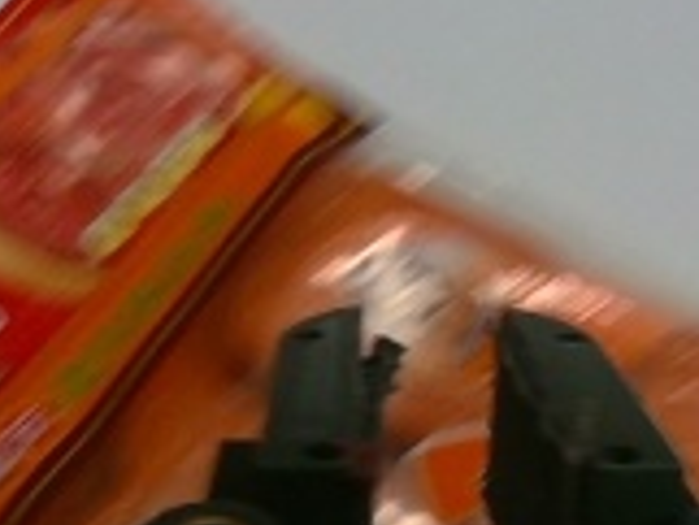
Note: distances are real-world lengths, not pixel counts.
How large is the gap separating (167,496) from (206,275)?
0.172 feet

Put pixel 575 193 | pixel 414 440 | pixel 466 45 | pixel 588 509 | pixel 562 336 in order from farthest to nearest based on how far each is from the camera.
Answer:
pixel 466 45 > pixel 575 193 > pixel 414 440 > pixel 562 336 > pixel 588 509

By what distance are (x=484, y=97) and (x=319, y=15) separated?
0.054 meters

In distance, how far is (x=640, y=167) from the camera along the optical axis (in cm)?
25.0

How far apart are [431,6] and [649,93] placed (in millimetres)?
67

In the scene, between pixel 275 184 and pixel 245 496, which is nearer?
pixel 245 496

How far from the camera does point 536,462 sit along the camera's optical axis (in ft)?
0.280

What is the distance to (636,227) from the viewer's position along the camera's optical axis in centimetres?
23.5

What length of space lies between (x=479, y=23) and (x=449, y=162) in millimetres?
62

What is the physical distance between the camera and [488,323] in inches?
7.19

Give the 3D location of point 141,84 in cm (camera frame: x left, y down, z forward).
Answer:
(4.8, -4.1, 22.3)

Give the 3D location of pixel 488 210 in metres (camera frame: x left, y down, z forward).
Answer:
(-0.034, -0.012, 0.232)

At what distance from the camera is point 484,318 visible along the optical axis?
0.600 feet

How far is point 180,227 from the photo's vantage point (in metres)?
0.200

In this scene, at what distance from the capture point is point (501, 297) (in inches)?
7.41

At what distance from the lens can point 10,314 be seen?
181 mm

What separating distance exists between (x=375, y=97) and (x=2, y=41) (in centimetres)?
9.3

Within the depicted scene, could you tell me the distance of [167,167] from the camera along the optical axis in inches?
8.33

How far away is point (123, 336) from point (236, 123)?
66mm

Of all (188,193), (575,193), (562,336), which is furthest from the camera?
(575,193)

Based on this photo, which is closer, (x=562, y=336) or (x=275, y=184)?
(x=562, y=336)

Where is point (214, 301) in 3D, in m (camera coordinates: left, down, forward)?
(0.026, 0.008, 0.184)

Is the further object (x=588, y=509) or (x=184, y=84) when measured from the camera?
(x=184, y=84)
